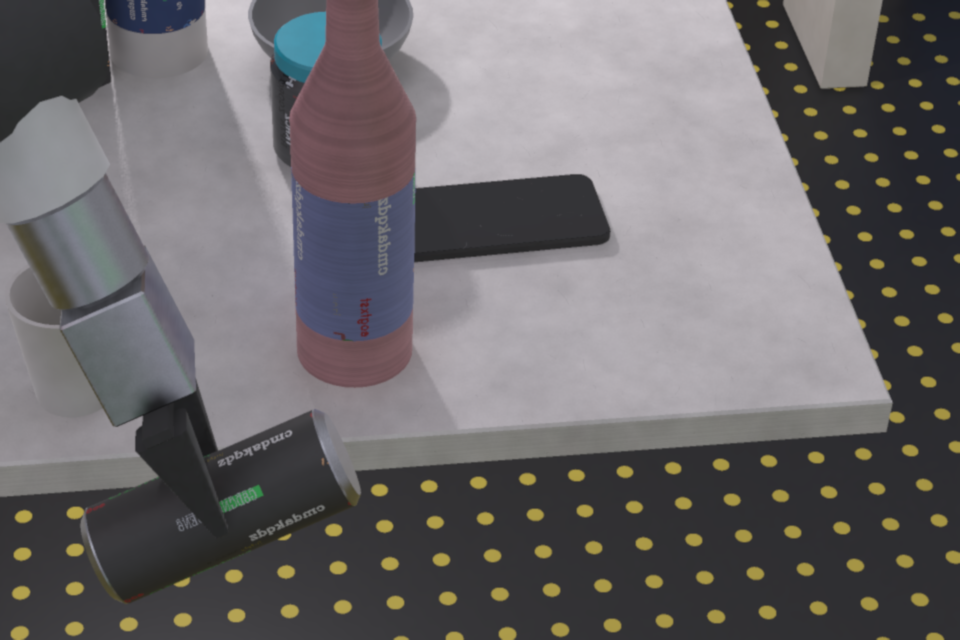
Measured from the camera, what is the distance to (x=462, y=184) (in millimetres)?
1524

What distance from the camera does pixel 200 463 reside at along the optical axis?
101.3 centimetres

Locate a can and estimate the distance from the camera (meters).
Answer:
(251,498), 1.048 meters

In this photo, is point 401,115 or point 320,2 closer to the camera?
point 401,115

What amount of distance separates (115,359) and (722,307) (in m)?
0.556

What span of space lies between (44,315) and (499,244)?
1.051 ft

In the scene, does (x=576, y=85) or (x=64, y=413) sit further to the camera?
(x=576, y=85)

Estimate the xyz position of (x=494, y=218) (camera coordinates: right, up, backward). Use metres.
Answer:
(0.010, 0.071, -1.495)

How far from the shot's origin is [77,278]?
0.990 m

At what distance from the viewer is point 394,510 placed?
7.867 ft

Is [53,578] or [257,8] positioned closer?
[257,8]

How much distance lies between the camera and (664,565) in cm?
234.8

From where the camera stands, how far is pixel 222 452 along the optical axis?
3.495ft

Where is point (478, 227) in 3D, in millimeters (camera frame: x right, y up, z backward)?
(-1, 65, -1487)

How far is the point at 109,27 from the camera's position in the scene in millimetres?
1620

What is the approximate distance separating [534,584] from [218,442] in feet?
3.410

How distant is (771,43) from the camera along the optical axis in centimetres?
314.7

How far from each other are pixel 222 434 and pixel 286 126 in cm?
27.9
